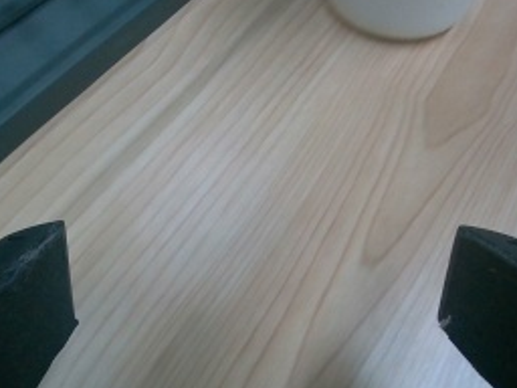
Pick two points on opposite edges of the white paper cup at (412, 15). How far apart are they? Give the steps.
True size ~ 5.2 cm
Opposite edges: (340, 15), (463, 15)
Size in the image = 463 - 340 = 123 px
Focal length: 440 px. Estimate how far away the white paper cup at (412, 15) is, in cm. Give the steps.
Depth = focal length * true size / size in the image = 440 * 5.2 / 123 = 18.6 cm
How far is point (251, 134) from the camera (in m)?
0.17
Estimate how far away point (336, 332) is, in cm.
13.0
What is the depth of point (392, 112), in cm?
17.4
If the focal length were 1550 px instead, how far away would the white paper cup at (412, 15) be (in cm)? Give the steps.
Depth = focal length * true size / size in the image = 1550 * 5.2 / 123 = 65.5 cm
